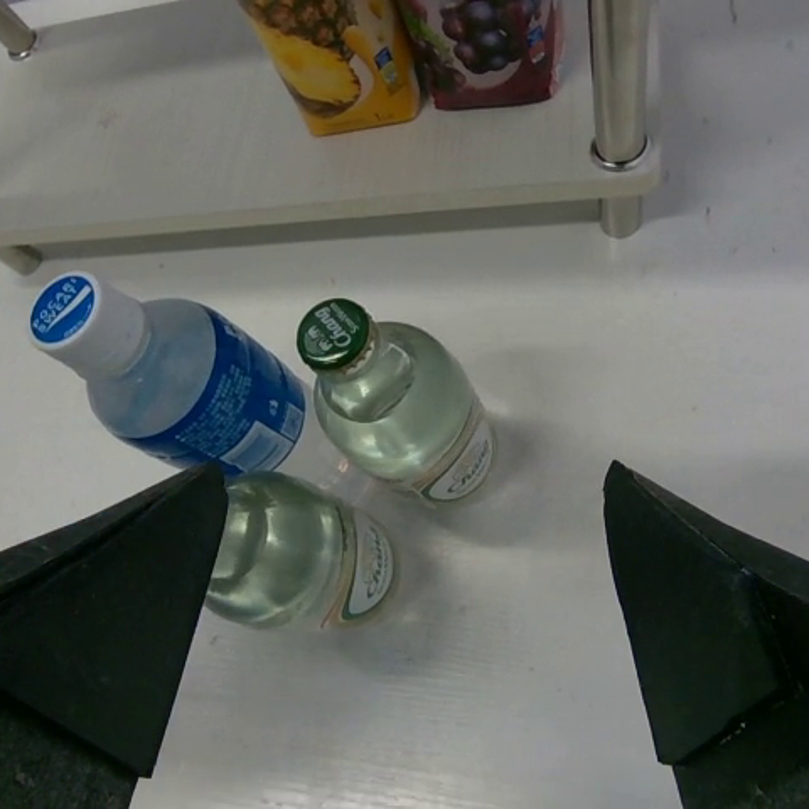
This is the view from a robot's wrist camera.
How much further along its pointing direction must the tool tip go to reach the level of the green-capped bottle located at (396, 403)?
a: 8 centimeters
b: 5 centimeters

a

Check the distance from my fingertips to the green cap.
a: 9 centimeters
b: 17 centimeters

a

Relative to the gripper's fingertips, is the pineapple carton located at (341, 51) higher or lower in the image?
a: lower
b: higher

b

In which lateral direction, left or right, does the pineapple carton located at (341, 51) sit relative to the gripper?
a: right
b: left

b

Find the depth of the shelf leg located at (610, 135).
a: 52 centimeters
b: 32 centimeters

b

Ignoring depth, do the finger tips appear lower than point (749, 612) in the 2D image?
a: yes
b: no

b

